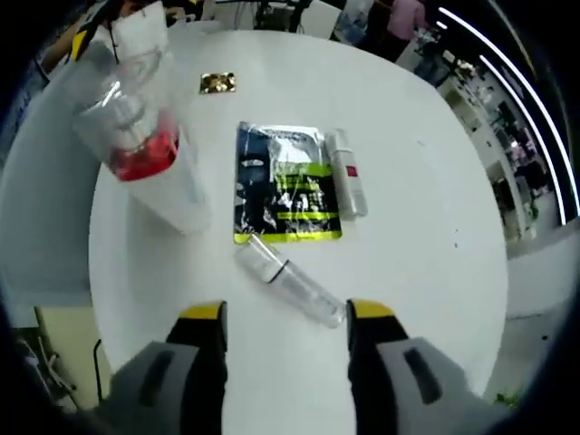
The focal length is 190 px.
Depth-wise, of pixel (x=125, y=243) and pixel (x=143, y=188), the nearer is pixel (x=143, y=188).
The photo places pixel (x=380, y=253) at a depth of 21.7 centimeters.
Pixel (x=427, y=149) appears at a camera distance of 32.2 centimeters.
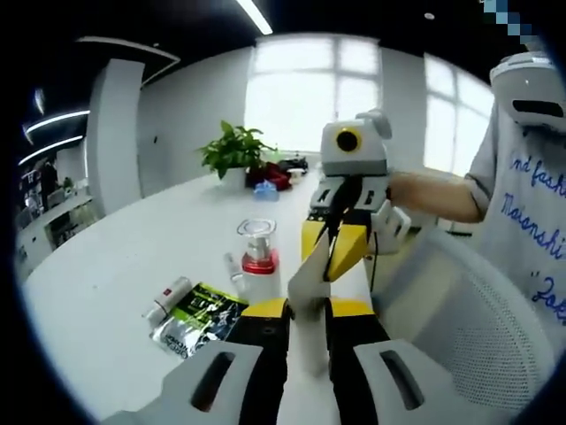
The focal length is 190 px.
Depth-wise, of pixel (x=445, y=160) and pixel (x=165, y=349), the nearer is pixel (x=165, y=349).
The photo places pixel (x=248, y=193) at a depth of 90.8 centimeters.
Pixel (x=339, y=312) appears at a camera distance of 8.8 centimeters.
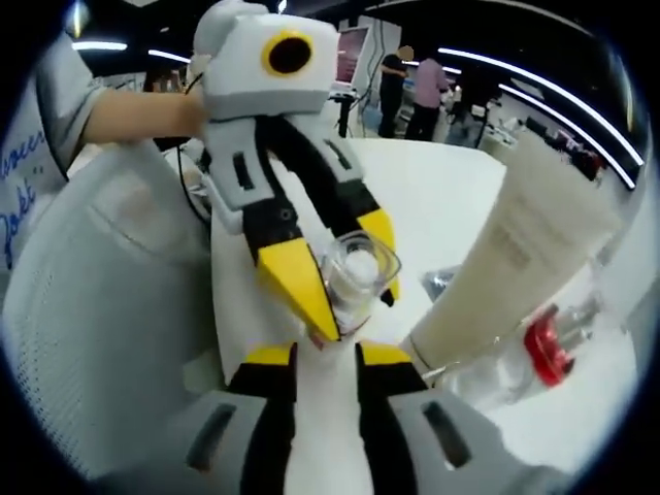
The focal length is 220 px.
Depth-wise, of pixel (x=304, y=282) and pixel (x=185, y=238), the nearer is pixel (x=304, y=282).
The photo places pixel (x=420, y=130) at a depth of 228.4 centimeters.
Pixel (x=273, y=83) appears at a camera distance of 9.0 centimeters.
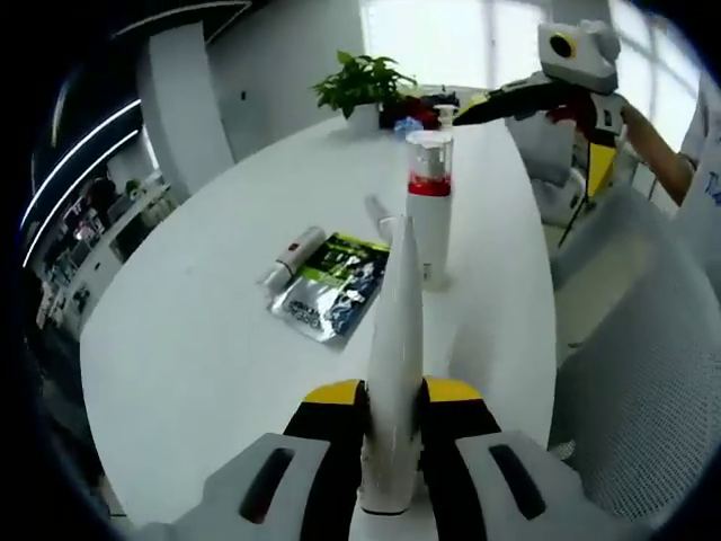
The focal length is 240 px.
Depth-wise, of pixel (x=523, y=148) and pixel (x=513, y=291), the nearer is pixel (x=513, y=291).
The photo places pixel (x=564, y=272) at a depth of 26.5 centimeters.
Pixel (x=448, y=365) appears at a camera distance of 21.0 centimeters.
